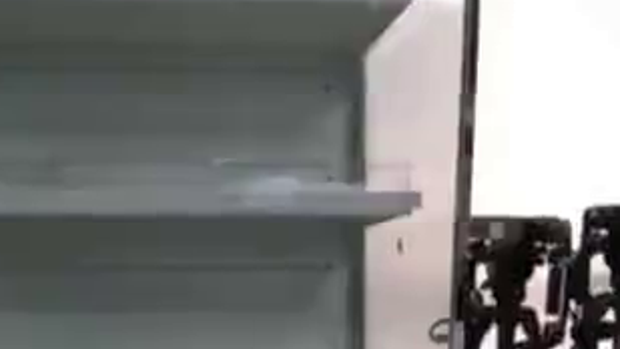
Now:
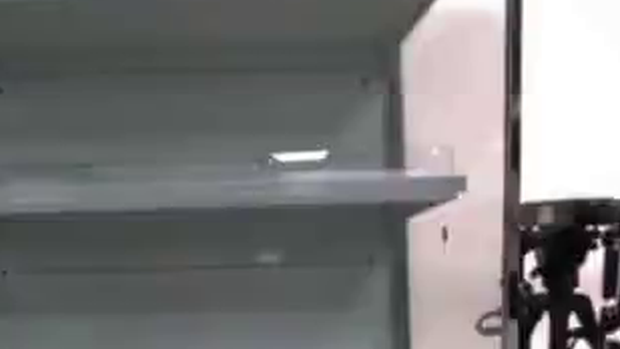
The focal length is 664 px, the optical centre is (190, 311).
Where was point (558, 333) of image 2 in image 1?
[505, 345]
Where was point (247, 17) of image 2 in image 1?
[214, 23]
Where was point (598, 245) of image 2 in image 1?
[545, 262]
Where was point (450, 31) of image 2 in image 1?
[413, 43]
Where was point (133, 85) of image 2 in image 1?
[98, 83]
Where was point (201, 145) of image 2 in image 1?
[165, 147]
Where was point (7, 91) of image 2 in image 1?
out of view
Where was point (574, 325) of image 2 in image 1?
[520, 338]
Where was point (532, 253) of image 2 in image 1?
[483, 266]
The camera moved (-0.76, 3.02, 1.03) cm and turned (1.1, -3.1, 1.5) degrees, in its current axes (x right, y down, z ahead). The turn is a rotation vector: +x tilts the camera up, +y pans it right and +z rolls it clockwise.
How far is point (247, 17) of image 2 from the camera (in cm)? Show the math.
Match in image 1: (214, 23)
Lens distortion: small
With the camera's turn undone = (214, 23) rotated by (-1.1, 3.1, -1.5) degrees = (242, 36)
Disparity in y = 36 - 17 = 19 px
Pixels from centre = 36 - 311 = -275 px
Depth = (focal length * move down - pixels from centre * move ahead) / disparity = (664 * 3.02 - (-275) * 1.03) / 19 = (2005.28 - (-283.25)) / 19 = 2288.53 / 19 = 120.4 cm
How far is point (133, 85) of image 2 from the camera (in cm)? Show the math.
Match in image 1: (98, 83)
Lens distortion: small
With the camera's turn undone = (98, 83) rotated by (-1.1, 3.1, -1.5) degrees = (129, 101)
Disparity in y = 101 - 85 = 16 px
Pixels from centre = 101 - 311 = -210 px
Depth = (focal length * move down - pixels from centre * move ahead) / disparity = (664 * 3.02 - (-210) * 1.03) / 16 = (2005.28 - (-216.3)) / 16 = 2221.58 / 16 = 138.8 cm
